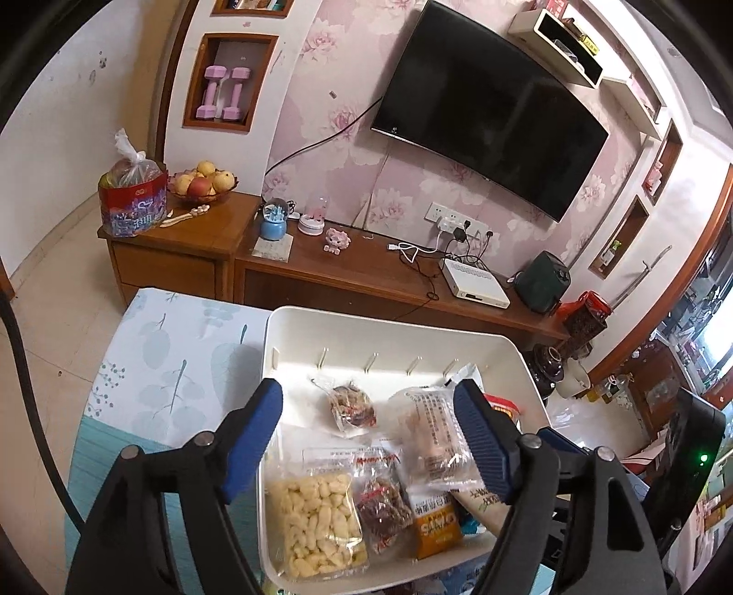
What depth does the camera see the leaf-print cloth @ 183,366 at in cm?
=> ~26.3 cm
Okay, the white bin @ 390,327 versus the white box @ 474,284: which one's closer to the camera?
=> the white bin
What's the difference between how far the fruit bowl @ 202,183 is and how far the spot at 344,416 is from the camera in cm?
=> ~45.3 cm
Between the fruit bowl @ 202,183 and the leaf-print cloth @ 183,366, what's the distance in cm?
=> ~71.4 cm
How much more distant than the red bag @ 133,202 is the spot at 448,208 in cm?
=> ~68.4 cm
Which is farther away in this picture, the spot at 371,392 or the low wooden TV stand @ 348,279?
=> the low wooden TV stand @ 348,279
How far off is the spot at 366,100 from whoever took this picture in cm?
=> ~84.6 cm
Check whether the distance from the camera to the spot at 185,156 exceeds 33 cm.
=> yes
